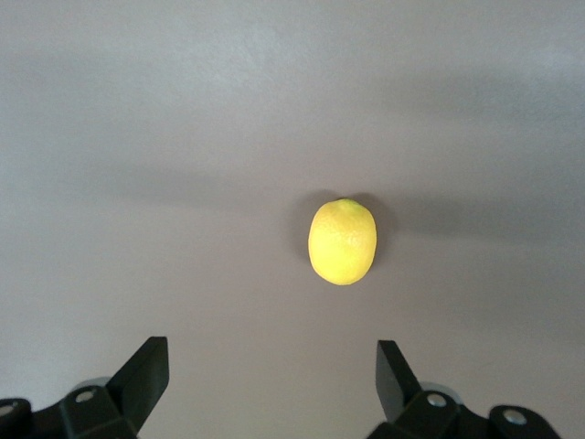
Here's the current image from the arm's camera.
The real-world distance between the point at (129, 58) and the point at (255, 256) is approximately 23.2 cm.
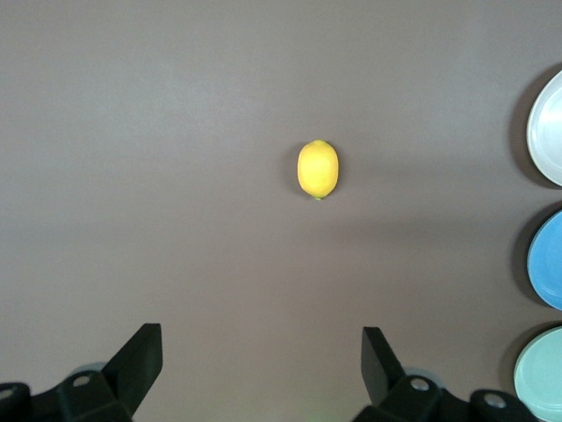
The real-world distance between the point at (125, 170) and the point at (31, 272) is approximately 26.9 cm.
